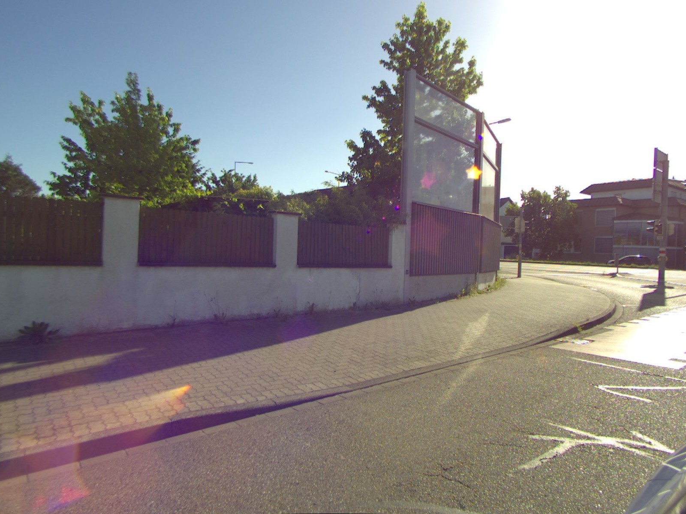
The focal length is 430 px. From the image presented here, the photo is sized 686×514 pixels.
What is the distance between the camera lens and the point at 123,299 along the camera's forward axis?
21.3 feet

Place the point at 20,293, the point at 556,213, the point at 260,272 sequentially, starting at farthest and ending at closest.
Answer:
the point at 556,213, the point at 260,272, the point at 20,293

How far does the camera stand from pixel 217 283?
7.41 m

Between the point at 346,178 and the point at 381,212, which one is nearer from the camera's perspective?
the point at 381,212

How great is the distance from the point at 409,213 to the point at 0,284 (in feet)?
24.4

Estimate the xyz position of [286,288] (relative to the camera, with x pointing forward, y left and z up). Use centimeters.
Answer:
(829, 111, -60)

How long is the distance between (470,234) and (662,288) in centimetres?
1010

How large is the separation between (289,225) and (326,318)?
1.89m

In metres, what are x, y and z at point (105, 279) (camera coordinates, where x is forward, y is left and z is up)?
(6.32, 3.57, -0.32)

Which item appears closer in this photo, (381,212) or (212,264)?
(212,264)

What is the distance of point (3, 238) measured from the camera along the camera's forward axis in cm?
563

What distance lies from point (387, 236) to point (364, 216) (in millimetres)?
757

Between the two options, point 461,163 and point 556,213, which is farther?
point 556,213

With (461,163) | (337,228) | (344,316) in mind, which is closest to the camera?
(344,316)

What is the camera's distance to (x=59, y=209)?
6.00 metres

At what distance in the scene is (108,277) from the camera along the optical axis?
20.8ft

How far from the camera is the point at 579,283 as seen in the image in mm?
18255

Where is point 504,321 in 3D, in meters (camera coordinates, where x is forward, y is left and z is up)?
(8.75, -3.29, -1.26)

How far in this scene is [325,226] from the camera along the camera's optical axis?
898 cm

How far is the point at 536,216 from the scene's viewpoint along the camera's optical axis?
60011 mm

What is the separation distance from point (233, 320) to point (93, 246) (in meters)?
2.49

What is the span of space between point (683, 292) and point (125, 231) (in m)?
18.4

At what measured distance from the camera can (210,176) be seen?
45.3m
